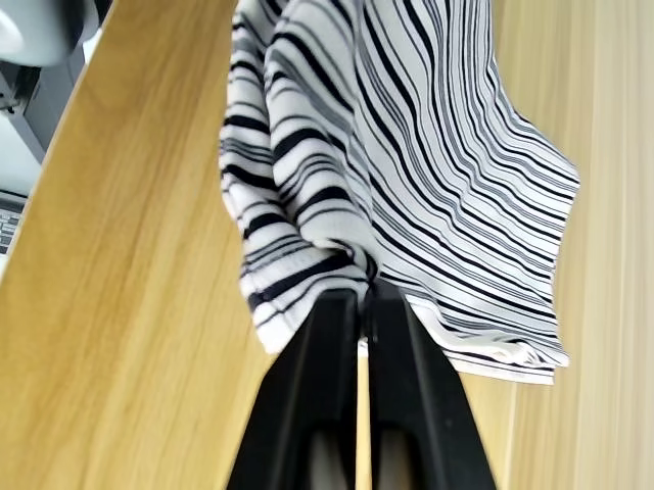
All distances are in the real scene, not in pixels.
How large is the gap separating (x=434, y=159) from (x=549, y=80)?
268 millimetres

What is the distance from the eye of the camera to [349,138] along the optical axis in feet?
0.479

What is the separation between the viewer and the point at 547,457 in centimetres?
31.8

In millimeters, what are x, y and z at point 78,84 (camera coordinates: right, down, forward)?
(-103, -72, 124)

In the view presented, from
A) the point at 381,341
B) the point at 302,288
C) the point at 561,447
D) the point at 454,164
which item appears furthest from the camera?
the point at 561,447

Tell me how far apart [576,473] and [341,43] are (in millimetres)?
495

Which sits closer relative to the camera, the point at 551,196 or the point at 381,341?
the point at 381,341

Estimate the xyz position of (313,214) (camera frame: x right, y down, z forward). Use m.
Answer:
(-0.007, -0.016, 0.103)

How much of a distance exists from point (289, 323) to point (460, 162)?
204 millimetres

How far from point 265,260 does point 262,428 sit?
0.184ft

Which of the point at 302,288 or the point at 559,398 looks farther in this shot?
the point at 559,398

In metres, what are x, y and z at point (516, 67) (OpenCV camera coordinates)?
(0.191, -0.204, 0.324)

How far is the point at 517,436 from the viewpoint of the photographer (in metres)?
0.287

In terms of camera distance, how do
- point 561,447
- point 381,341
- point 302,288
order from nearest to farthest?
point 381,341 → point 302,288 → point 561,447

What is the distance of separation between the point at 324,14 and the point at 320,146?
55 millimetres

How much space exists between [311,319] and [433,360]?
0.095 ft

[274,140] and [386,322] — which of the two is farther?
[274,140]

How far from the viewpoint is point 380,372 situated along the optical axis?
6.2 cm

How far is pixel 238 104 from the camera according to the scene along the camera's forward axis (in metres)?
0.118

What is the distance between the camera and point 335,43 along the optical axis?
12.7 cm

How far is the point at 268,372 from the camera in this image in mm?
66

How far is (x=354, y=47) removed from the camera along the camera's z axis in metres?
0.136

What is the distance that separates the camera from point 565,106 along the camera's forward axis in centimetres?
37.8
